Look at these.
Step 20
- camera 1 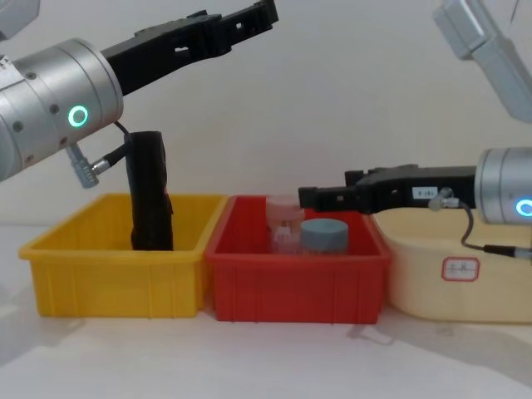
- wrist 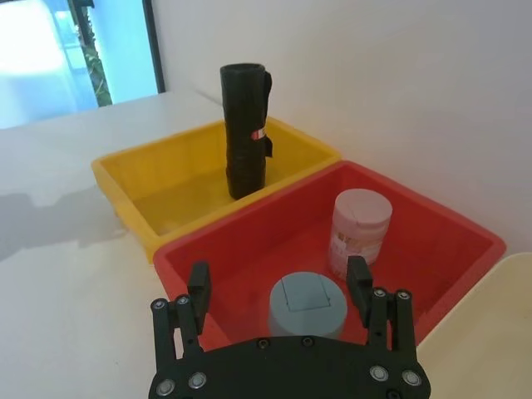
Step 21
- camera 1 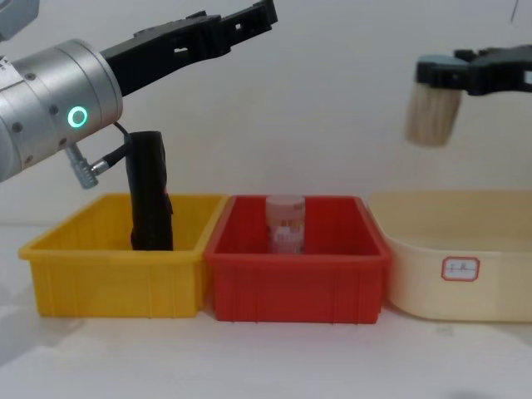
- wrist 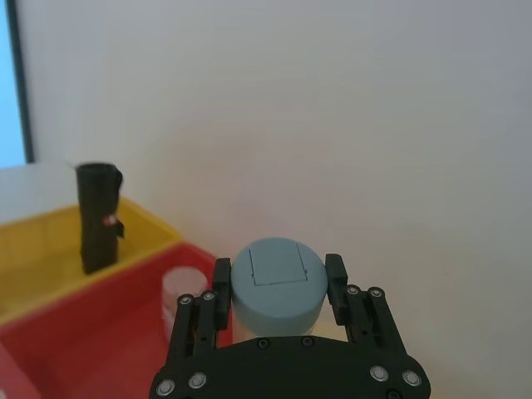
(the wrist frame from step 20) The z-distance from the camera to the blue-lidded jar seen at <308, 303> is 20.0 centimetres.
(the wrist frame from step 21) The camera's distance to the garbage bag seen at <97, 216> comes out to 41.3 centimetres.
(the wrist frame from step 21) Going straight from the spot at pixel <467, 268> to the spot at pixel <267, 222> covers 23.9 centimetres.
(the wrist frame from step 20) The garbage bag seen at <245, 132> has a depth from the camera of 35.1 centimetres.
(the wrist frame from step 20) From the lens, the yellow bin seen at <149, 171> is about 39.6 centimetres away.
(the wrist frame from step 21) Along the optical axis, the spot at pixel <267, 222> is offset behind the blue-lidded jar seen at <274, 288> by 29.3 centimetres.
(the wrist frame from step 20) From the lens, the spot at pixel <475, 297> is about 23.3 centimetres away.
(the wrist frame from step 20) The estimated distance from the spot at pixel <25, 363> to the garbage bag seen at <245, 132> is 27.9 centimetres.
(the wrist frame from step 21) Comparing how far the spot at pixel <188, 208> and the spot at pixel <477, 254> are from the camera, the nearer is the spot at pixel <477, 254>.
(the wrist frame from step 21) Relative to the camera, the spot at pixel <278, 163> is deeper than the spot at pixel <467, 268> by 9.3 centimetres.
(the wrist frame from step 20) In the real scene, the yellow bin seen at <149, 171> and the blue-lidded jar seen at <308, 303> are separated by 27.6 centimetres, point to point.
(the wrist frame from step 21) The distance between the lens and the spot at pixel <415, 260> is 35.1 centimetres.
